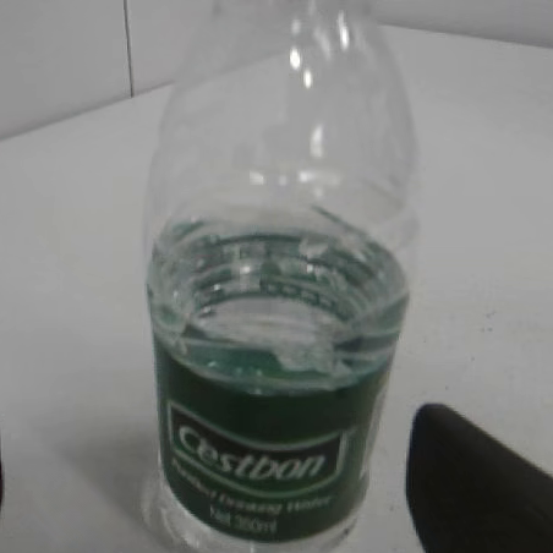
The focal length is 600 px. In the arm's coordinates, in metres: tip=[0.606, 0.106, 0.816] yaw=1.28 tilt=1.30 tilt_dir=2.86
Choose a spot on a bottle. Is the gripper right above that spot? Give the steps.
Bottle: pixel (275, 404)
Where the gripper would land: below the image
Error right in the image ≈ 0.016 m
Error up in the image ≈ 0.011 m
Image right, in the arm's axes = (cos(yaw), sin(yaw)) = (cos(1.28), sin(1.28)) = (0.287, 0.958)
Image up, in the arm's axes = (-sin(yaw), cos(yaw)) = (-0.958, 0.287)
Move = error right · image right + error up · image up = 0.016 · (0.287, 0.958) + 0.011 · (-0.958, 0.287) = (-0.006, 0.018) m
Target = tip + move = (0.606, 0.106) + (-0.006, 0.018) = (0.600, 0.124) m
Length of the move = √((-0.006)² + 0.018²) = 0.019 m
Lined up (within 0.02 m)? 0.019 < 0.02, so yes
